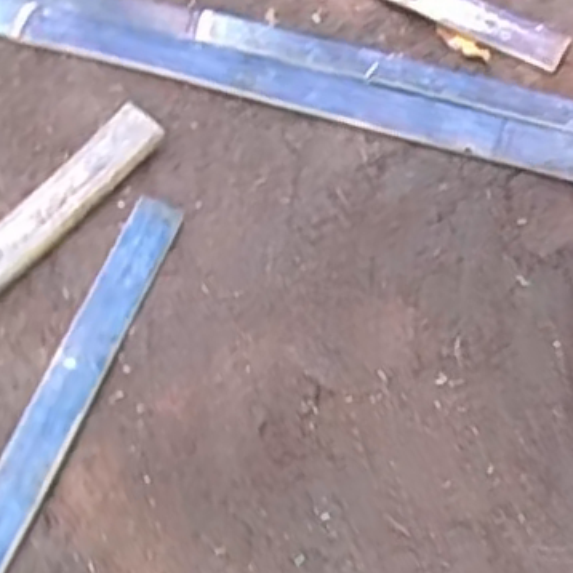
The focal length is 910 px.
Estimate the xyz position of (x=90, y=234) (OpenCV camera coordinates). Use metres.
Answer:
(-0.129, -0.034, 0.607)

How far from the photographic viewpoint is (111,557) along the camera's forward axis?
19.74 inches

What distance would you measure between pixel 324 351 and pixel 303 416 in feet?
0.15

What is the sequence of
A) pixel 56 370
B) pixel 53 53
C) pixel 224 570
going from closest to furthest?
pixel 224 570, pixel 56 370, pixel 53 53

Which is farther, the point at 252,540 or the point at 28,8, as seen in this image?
the point at 28,8

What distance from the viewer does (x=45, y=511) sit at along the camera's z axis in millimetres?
512

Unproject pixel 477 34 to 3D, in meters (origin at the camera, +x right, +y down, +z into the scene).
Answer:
(0.141, -0.184, 0.700)

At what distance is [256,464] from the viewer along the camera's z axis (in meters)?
0.53

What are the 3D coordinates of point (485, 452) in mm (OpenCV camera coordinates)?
(120, 100, 544)

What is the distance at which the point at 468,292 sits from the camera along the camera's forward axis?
23.59 inches

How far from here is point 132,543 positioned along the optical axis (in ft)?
1.66

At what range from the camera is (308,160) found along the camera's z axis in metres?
0.65

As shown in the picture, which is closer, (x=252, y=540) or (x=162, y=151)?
(x=252, y=540)

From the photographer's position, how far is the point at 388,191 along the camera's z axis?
635 mm

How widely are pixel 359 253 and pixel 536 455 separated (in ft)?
0.57

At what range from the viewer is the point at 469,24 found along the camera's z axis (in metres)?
0.70

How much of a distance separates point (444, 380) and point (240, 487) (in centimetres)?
14.5

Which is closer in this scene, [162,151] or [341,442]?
[341,442]

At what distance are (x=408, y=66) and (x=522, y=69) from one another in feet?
0.28

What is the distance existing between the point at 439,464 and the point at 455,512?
31 millimetres

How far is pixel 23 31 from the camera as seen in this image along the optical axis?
0.69 meters

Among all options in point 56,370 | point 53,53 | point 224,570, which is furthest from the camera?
point 53,53

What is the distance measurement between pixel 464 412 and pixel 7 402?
11.00 inches
